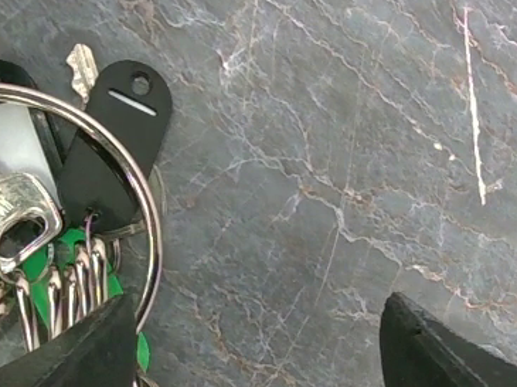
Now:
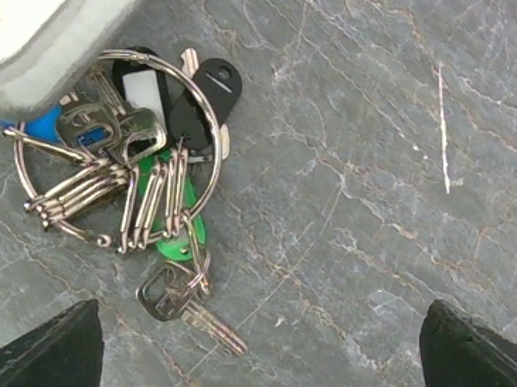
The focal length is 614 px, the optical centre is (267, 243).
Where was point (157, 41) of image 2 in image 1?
[23, 40]
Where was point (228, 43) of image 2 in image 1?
[143, 24]
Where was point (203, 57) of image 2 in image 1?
[103, 59]
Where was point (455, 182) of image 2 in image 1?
[492, 186]
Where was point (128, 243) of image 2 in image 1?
out of view
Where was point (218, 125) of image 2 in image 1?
[144, 172]
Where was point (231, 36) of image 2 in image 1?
[146, 10]
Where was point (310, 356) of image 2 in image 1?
out of view
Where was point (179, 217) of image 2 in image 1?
hidden
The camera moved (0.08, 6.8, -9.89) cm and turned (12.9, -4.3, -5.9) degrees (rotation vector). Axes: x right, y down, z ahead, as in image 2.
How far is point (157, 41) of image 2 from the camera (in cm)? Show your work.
Same point in image 1: (23, 40)
Lens distortion: small
With the camera's turn undone = (23, 40) rotated by (-12.9, 4.3, 5.9) degrees = (99, 168)
Parallax in y = 168 - 41 = 127 px
Pixels from centre = 168 - 243 = -75 px
Depth = (focal length × move down - pixels from centre × move ahead) / parallax = (614 × 6.8 - (-75) × (-9.89)) / 127 = (4175.2 - 741.75) / 127 = 3433.45 / 127 = 27.0 cm
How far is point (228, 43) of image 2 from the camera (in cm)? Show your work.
Same point in image 1: (143, 24)
Lens distortion: small
With the camera's turn undone = (143, 24) rotated by (-12.9, 4.3, 5.9) degrees = (210, 164)
Parallax in y = 164 - 43 = 121 px
Pixels from centre = 164 - 243 = -79 px
Depth = (focal length × move down - pixels from centre × move ahead) / parallax = (614 × 6.8 - (-79) × (-9.89)) / 121 = (4175.2 - 781.31) / 121 = 3393.89 / 121 = 28.0 cm
